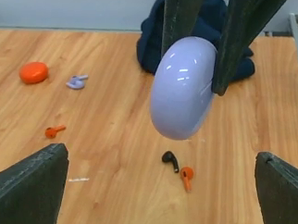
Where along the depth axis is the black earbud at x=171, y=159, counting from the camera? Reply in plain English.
Its depth is about 46.4 centimetres.
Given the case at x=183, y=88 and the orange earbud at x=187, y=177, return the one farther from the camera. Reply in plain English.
I'd go with the orange earbud.
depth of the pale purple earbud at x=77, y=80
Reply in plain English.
61.8 centimetres.
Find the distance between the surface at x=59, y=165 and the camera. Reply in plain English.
I'd estimate 14.2 centimetres.
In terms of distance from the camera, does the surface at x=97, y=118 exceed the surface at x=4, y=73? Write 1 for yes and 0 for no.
0
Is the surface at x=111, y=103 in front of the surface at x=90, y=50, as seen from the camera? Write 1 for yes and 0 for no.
1
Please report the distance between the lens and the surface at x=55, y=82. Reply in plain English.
62.6 centimetres, roughly.
